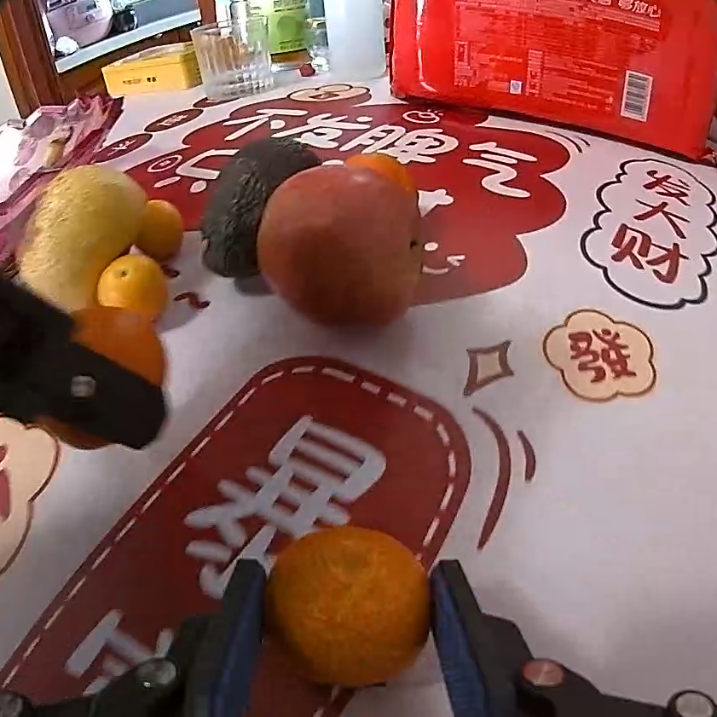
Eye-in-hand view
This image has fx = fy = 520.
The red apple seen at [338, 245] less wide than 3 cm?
No.
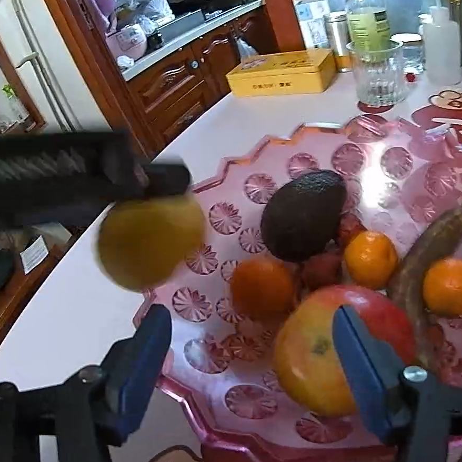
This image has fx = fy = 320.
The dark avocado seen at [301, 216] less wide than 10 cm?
Yes.
